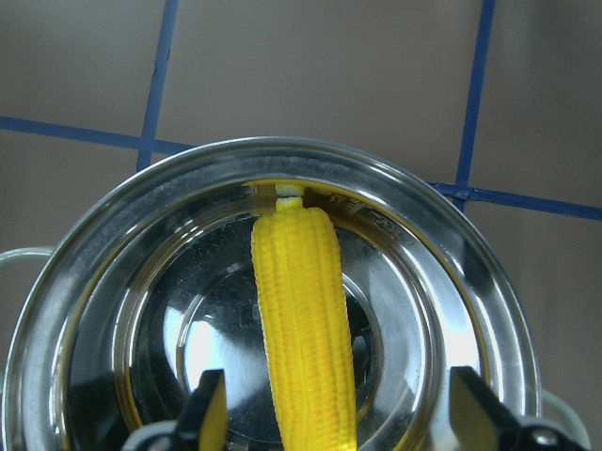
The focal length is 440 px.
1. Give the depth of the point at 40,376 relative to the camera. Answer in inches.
Approx. 7.6 in.
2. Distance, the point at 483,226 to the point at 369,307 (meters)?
Approx. 0.117 m.
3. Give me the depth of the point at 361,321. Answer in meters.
Approx. 0.293 m.
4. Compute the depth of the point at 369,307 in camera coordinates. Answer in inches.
Approx. 11.5 in.
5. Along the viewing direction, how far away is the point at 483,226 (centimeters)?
Approx. 33.5 cm.
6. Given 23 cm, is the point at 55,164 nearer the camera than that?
No.
